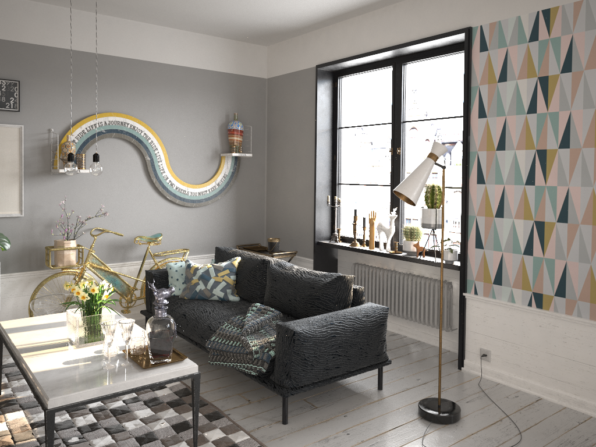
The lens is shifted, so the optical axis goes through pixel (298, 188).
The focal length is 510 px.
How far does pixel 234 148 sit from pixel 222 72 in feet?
2.85

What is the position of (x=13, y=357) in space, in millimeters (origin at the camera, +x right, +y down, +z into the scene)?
(-1578, 938, 2851)

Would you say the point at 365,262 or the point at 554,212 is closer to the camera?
the point at 554,212

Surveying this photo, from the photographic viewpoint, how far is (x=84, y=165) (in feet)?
15.5

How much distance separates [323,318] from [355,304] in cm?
52

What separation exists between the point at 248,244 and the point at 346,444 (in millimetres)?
3305

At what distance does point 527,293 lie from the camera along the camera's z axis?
3584 mm

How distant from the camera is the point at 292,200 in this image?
5.73m

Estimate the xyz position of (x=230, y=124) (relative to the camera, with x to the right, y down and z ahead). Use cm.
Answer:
(-74, -70, 568)

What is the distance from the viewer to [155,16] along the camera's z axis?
4.97 meters

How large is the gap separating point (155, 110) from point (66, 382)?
3.36 m

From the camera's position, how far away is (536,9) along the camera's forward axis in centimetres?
352

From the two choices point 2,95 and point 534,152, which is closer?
point 534,152

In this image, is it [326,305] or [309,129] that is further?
[309,129]

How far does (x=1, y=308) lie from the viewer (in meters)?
4.48

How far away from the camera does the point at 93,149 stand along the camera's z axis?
4.92 metres

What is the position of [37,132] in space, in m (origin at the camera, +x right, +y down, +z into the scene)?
(-2.34, -0.50, 4.62)

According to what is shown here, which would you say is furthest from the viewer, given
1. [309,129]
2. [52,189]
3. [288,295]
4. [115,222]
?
[309,129]

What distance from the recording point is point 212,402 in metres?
3.35

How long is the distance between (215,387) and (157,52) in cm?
337

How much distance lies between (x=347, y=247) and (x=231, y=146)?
169cm

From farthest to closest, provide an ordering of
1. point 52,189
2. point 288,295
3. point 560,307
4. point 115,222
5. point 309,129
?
point 309,129 > point 115,222 > point 52,189 > point 288,295 > point 560,307

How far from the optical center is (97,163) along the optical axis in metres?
3.02
